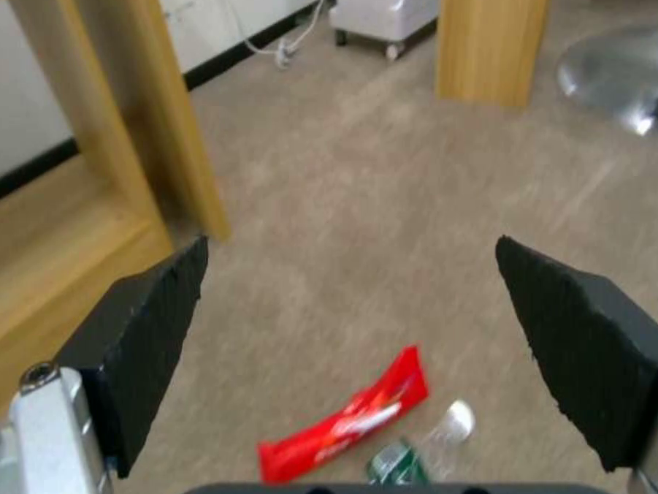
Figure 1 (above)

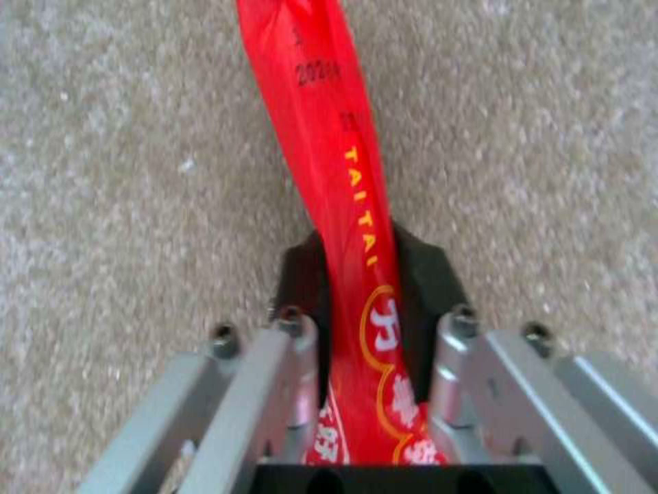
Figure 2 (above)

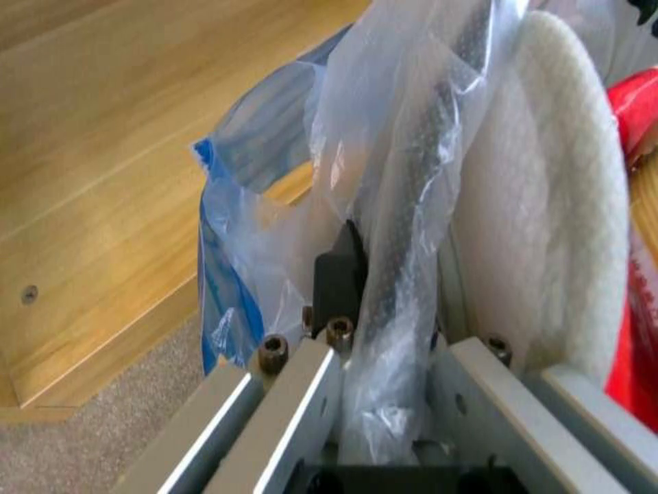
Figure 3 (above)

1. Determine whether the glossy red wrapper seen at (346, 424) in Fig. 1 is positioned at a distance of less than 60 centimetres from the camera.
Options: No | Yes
Yes
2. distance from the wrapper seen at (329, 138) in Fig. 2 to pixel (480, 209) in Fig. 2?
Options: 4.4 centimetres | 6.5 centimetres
6.5 centimetres
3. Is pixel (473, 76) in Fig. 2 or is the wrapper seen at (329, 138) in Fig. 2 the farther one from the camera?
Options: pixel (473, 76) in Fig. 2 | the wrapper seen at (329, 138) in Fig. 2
pixel (473, 76) in Fig. 2
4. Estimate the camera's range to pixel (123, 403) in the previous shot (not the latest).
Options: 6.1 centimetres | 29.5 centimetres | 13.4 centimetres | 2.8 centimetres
13.4 centimetres
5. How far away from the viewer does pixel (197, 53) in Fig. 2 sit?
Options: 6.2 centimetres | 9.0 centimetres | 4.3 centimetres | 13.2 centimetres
13.2 centimetres
